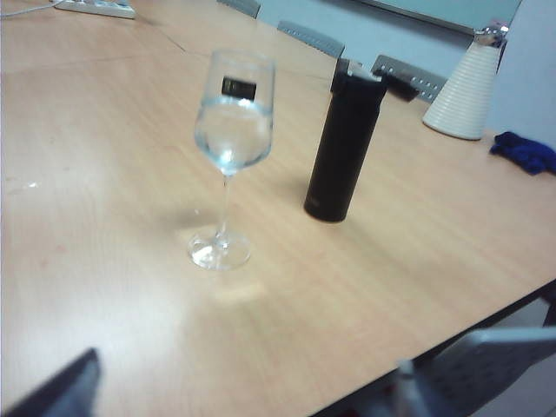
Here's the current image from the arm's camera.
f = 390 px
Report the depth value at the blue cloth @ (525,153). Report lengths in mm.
961 mm
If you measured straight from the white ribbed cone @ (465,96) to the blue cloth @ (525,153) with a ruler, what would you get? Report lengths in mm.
213 mm
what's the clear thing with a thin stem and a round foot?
a wine glass
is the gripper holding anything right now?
no, nothing
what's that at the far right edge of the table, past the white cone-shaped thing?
a dark blue cloth
